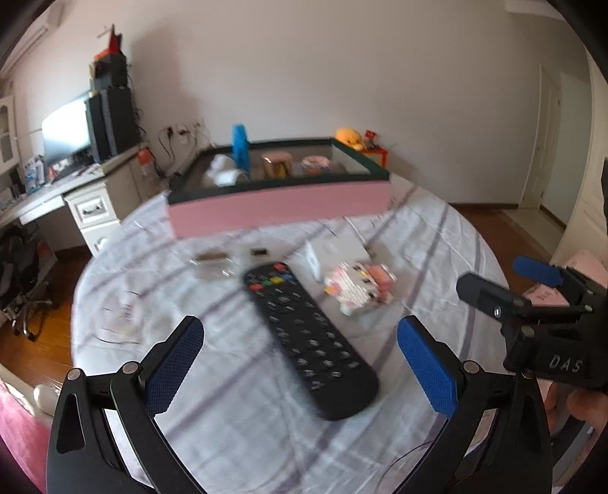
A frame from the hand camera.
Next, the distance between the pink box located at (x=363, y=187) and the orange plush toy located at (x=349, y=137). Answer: 1.045 m
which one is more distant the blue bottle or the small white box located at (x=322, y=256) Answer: The blue bottle
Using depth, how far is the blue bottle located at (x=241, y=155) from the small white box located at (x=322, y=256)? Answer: 0.250 m
